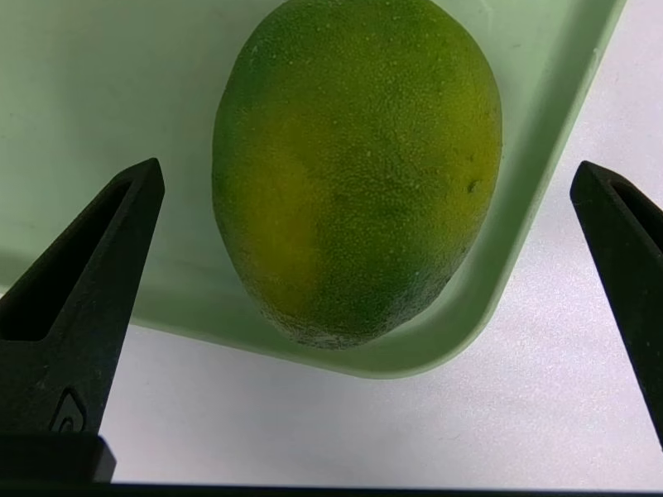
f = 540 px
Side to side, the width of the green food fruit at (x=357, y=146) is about 0.061 m.
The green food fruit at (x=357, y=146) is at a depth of 0.095 m.
